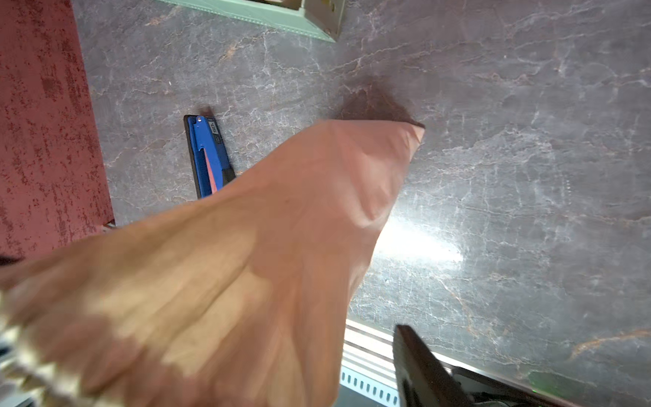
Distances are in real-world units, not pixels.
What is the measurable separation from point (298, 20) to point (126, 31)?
1.303ft

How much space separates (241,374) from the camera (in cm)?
7.9

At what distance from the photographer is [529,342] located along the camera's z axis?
0.31 meters

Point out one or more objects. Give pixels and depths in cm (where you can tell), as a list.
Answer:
- green file organiser (239,7): 26.1 cm
- bag (239,270)
- blue stapler (208,154): 39.5 cm

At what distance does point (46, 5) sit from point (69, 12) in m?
0.03

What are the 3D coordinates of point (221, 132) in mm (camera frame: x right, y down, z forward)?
(-171, -109, 407)

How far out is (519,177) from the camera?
269mm

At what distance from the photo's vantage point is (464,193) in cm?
29.3

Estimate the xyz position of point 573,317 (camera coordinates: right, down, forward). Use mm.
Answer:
(275, 117, 284)

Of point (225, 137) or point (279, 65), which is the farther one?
point (225, 137)

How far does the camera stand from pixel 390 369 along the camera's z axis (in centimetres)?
39.8

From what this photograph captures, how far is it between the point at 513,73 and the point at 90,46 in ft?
2.32

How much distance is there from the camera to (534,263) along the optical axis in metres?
0.28

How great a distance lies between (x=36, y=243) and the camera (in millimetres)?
531

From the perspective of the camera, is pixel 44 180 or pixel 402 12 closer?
pixel 402 12

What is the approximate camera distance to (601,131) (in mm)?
235

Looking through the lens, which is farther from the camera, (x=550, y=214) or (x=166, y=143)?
(x=166, y=143)

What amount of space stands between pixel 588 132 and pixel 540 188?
6.0cm
